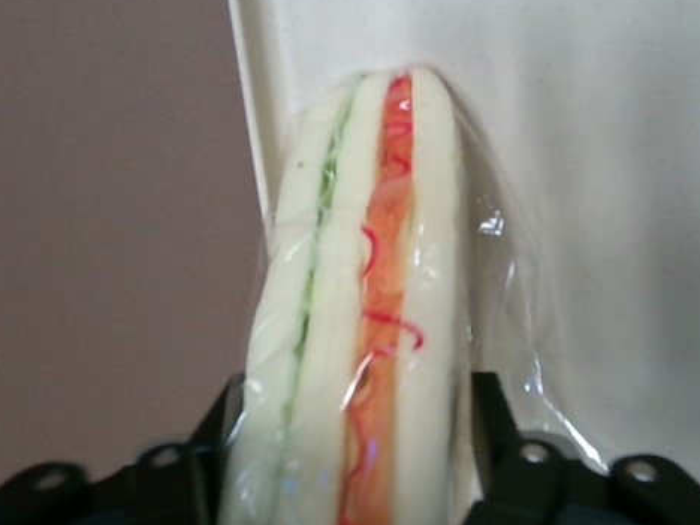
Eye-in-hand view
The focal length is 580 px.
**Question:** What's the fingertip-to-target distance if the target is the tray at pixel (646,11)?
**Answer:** about 0.132 metres

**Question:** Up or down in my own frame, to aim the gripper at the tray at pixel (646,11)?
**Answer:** up

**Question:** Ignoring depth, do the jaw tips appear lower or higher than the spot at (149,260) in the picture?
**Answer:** lower

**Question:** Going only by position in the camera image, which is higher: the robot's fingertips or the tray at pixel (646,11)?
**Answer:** the tray at pixel (646,11)

